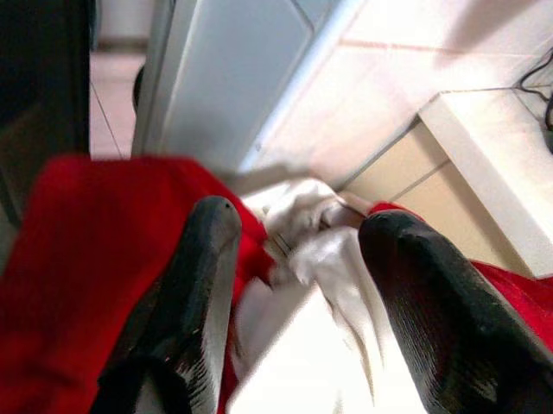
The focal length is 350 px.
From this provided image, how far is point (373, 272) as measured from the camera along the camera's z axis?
9.9 centimetres

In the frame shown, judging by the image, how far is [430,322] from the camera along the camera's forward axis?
66mm

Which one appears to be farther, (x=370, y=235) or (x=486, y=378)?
(x=370, y=235)

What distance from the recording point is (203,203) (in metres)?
0.09

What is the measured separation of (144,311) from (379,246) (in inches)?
2.28

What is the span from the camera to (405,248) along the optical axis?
3.03 inches

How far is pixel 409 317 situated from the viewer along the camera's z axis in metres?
0.07

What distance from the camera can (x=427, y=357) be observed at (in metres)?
0.07

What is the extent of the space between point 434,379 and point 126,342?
0.06 meters

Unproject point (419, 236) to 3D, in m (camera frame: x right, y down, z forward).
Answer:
(0.031, 0.008, 0.076)

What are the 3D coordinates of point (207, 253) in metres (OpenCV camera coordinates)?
(-0.013, 0.010, 0.070)

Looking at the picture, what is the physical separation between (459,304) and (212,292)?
44 millimetres

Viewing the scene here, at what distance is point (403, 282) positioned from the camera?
7.7 centimetres

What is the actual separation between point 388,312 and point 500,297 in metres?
0.04

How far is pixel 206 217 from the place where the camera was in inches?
3.25

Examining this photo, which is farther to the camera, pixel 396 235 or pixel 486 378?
pixel 396 235
